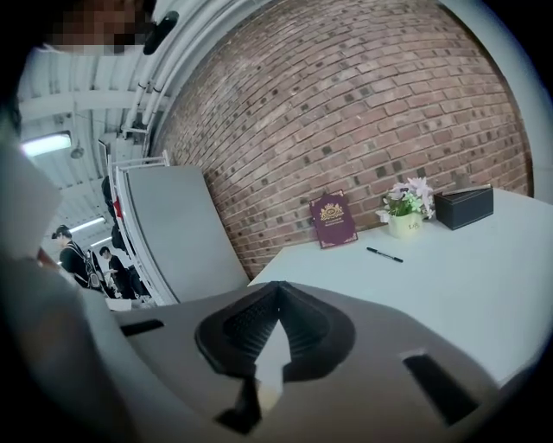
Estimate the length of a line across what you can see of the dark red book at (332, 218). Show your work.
Physical size ≈ 15.0 cm
Endpoints: (315, 224), (350, 214)
Apparent size = √((350 − 315)² + (224 − 214)²) = 36 px
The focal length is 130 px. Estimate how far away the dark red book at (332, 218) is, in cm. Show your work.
Distance from the camera = focal length × physical size ÷ apparent size = 130 × 15.0 ÷ 36 = 54.2 cm
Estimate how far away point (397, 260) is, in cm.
27.5
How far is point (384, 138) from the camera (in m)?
0.404
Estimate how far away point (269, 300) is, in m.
0.089
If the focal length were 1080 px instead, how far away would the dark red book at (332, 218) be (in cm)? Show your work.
Distance from the camera = focal length × physical size ÷ apparent size = 1080 × 15.0 ÷ 36 = 450.0 cm
